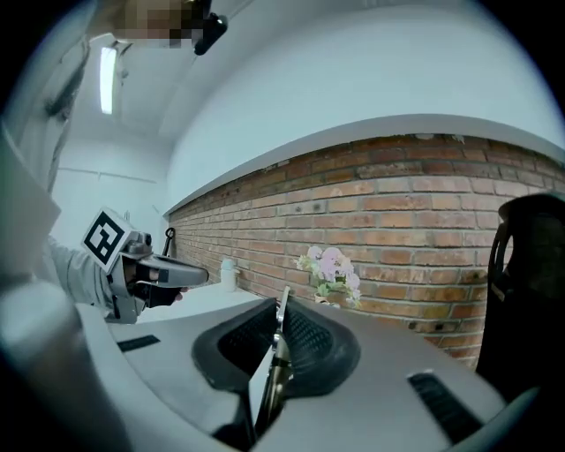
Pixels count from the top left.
Question: between the point at (184, 257) and the point at (179, 215) which is further from camera
Answer: point at (179, 215)

Question: What's the camera depth reading for the point at (291, 258) (cm)? Roughly is fine.
Answer: 57

Question: Looking at this photo, what's the depth of the point at (312, 129) (cm)? Roughly is fine.
Answer: 38

Question: Which is nearest the camera out of the point at (347, 156) and the point at (316, 175)?
Answer: point at (347, 156)

Question: camera to the point at (223, 200) distance pls
[cm] Roughly is fine.
Answer: 91

